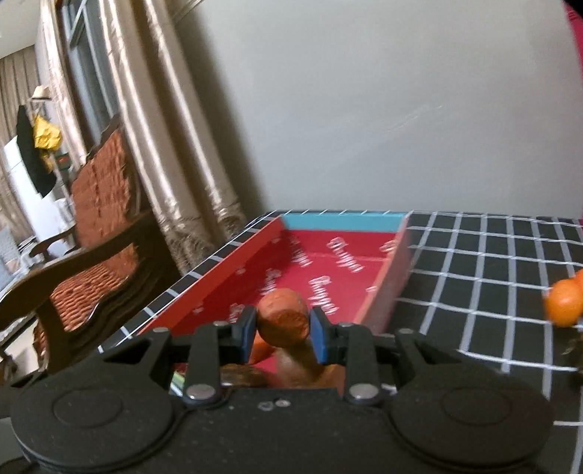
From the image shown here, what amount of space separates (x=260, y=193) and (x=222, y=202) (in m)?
0.095

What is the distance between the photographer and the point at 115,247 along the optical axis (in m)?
0.586

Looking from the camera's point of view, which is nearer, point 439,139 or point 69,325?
point 439,139

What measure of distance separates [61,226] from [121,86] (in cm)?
200.9

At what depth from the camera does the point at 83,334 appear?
0.547 m

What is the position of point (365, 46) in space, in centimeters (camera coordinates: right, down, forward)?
(11.7, -29.4, 34.1)

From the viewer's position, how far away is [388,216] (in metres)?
0.276

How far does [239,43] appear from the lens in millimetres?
460

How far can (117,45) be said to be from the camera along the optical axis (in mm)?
426

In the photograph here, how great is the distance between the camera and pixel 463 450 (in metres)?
0.032

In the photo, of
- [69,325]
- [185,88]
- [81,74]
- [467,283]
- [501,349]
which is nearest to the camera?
[501,349]

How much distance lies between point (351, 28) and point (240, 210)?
461mm

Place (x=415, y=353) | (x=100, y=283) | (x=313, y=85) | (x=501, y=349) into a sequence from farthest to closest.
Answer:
(x=100, y=283)
(x=313, y=85)
(x=501, y=349)
(x=415, y=353)

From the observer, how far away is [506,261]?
0.764 ft

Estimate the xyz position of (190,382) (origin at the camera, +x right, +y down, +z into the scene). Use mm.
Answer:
(-24, 35, 57)

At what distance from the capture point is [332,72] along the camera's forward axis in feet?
1.306

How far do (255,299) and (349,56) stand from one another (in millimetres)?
389

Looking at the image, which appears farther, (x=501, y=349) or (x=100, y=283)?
(x=100, y=283)

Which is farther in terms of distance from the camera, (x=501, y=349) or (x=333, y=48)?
(x=333, y=48)

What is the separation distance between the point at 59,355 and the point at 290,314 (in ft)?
2.282

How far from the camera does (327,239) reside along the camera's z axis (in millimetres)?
340

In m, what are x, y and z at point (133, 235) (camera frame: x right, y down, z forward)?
(-0.406, -0.006, 0.631)

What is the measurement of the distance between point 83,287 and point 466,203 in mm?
1329
